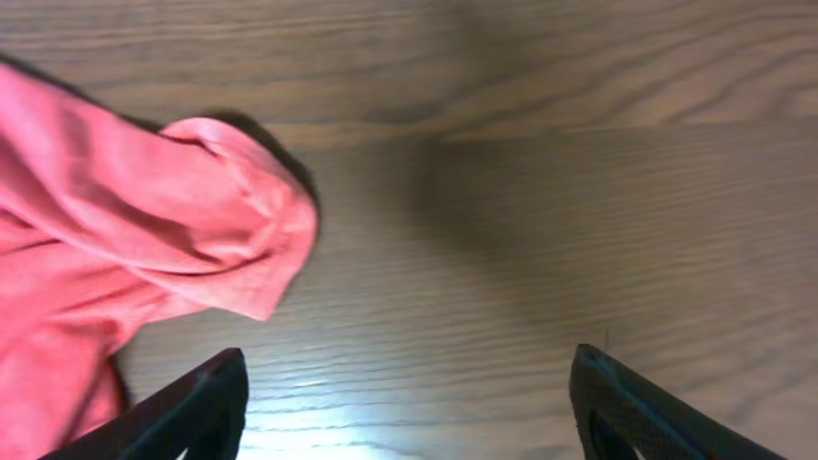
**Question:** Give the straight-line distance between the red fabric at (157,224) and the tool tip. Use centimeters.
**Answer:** 20.3 cm

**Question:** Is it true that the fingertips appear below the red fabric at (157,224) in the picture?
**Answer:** yes

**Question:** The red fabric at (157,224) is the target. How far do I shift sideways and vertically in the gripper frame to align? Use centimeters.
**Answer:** left 14.2 cm and down 2.5 cm

